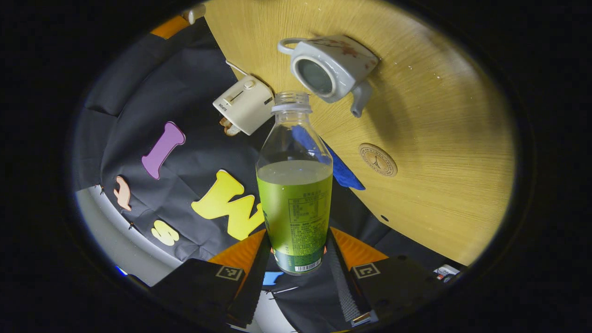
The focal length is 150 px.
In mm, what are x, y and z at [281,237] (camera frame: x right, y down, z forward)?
(-12, 64, 106)

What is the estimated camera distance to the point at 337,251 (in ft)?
0.314

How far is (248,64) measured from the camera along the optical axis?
12.12 inches

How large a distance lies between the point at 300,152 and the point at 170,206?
34.76 inches

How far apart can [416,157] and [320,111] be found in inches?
8.78

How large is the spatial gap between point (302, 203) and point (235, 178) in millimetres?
554

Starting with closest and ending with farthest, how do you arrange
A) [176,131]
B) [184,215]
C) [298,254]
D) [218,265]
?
[218,265] < [298,254] < [176,131] < [184,215]

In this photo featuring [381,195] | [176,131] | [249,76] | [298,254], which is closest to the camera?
[298,254]

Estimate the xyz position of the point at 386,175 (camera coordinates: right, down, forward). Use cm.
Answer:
(21.3, 2.3, 30.3)

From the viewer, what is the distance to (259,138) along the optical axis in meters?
0.575

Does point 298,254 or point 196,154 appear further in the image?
point 196,154

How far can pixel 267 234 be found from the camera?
13.0 cm

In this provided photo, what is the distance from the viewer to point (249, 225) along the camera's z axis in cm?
61.7

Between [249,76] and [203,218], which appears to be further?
[203,218]

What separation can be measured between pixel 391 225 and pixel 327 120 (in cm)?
68.1

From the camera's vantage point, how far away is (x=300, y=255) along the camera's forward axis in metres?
0.107

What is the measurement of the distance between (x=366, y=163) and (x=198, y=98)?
732 mm

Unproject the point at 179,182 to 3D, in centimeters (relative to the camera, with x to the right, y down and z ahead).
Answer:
(-56.8, 8.7, 56.2)

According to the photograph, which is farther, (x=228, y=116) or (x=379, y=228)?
(x=379, y=228)

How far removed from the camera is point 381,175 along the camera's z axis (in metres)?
0.327

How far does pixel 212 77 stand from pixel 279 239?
74.1cm

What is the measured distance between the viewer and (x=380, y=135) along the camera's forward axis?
0.698ft

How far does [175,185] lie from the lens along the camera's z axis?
561 millimetres
